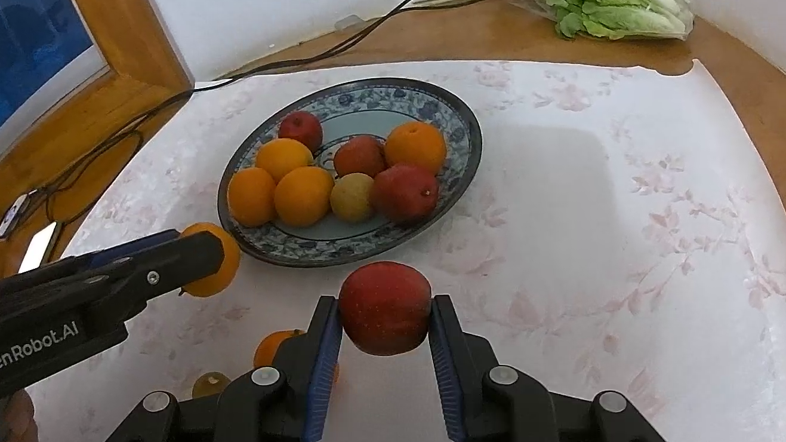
How wide does the hand have to open to take the apple?
(1) 2.3 inches
(2) 1.1 inches
Answer: (2) 1.1 inches
distance camera the apple
(1) 4.2 inches
(2) 2.0 inches
Answer: (1) 4.2 inches
